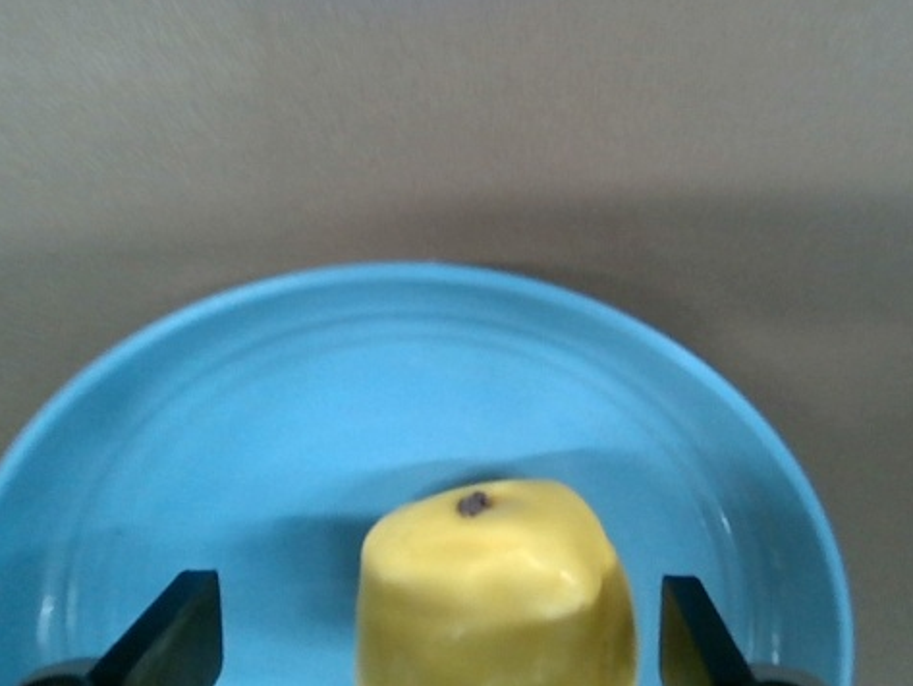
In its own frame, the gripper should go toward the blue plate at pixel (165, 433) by 66 mm left and 32 mm up.
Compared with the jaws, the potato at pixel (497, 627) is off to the right.
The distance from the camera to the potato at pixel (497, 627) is 143 mm.
